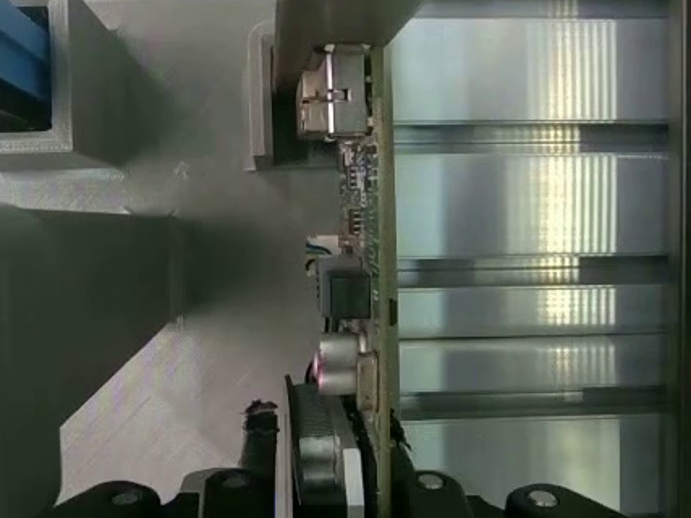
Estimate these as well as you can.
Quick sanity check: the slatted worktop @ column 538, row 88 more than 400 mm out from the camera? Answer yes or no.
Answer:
No
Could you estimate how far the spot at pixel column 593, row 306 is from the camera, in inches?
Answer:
It's roughly 7.8 in from the lens.
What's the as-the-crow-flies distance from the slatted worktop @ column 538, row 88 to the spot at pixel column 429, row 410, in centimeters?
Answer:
Around 10.2 cm.
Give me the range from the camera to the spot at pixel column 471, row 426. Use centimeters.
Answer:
Approximately 19.7 cm.
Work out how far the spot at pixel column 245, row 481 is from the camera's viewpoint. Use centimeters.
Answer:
The depth is 10.7 cm.
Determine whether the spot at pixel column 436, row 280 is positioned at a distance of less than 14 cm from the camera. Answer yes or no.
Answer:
No
